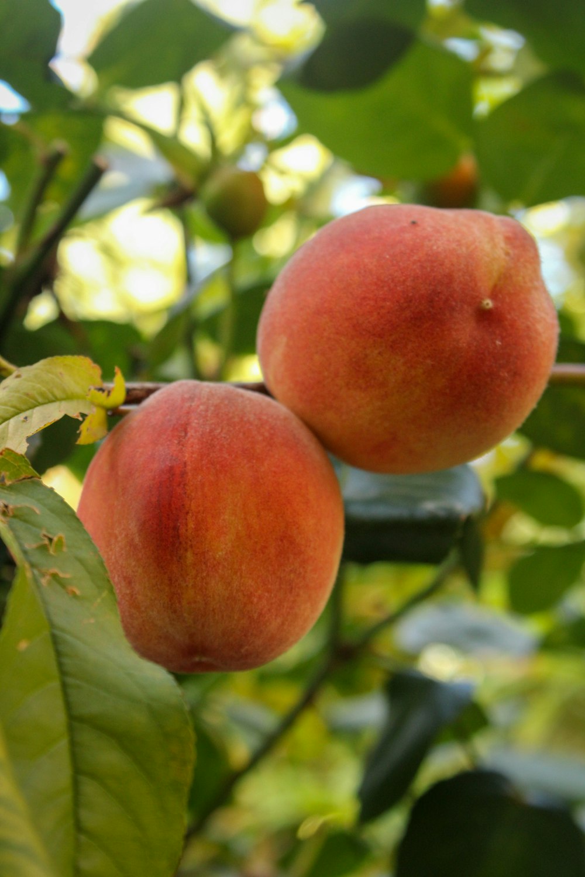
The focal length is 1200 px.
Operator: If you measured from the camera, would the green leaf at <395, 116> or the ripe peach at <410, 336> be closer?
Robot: It looks like the ripe peach is nearer.
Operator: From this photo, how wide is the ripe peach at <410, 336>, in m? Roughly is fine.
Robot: It's about 0.07 metres across.
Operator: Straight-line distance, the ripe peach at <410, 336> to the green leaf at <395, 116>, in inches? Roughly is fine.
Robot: Roughly 7 inches in a straight line.
